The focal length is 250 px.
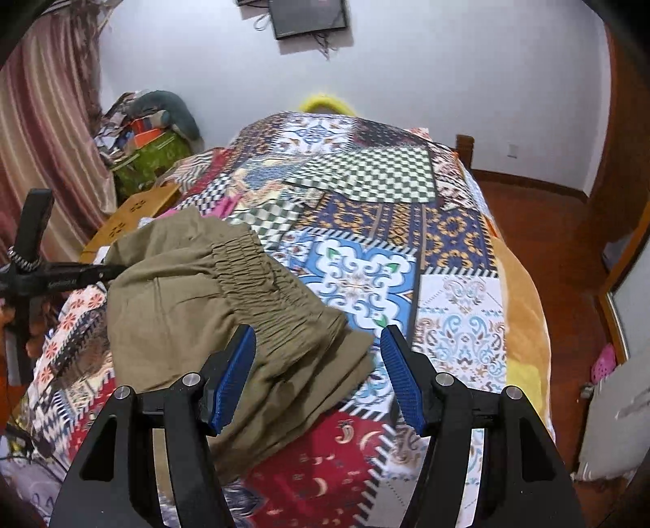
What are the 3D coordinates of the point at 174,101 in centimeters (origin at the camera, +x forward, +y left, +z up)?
(117.8, 95.1, 110.5)

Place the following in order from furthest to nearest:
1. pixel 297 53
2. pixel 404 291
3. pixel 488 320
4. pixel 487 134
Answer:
1. pixel 487 134
2. pixel 297 53
3. pixel 404 291
4. pixel 488 320

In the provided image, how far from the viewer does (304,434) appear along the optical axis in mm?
158

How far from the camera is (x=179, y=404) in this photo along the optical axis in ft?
0.198

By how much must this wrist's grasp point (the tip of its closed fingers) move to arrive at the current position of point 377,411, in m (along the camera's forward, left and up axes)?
(0.053, -0.048, -0.082)

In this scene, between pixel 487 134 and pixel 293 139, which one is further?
pixel 487 134

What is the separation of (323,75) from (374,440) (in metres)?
1.558

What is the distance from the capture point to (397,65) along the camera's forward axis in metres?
0.985

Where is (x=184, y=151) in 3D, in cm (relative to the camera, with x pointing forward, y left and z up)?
(147.5, 95.7, 84.6)

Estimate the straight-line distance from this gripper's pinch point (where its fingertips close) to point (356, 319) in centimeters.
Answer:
13.1

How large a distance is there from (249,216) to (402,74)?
4.342 ft

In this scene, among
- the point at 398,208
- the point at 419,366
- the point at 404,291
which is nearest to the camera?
the point at 419,366

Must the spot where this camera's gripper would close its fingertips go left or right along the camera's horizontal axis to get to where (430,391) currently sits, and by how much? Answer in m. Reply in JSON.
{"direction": "right", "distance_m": 0.036}

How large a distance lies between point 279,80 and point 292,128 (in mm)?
901

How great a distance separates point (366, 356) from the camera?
207 millimetres

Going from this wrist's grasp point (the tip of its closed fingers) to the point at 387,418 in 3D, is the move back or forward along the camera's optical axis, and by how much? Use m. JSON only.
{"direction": "forward", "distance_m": 0.045}

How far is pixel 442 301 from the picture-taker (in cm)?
24.7

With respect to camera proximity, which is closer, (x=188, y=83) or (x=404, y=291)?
(x=404, y=291)

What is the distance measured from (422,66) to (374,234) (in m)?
1.333

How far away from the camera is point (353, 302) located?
26.8 centimetres

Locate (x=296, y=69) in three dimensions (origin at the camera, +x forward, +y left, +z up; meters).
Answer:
(1.100, 0.121, 1.143)

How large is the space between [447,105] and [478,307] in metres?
1.441

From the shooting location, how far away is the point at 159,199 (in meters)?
0.742

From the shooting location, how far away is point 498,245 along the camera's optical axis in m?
0.270

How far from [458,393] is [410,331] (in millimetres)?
179

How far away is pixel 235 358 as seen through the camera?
0.090 meters

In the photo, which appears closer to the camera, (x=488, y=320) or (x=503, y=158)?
(x=488, y=320)
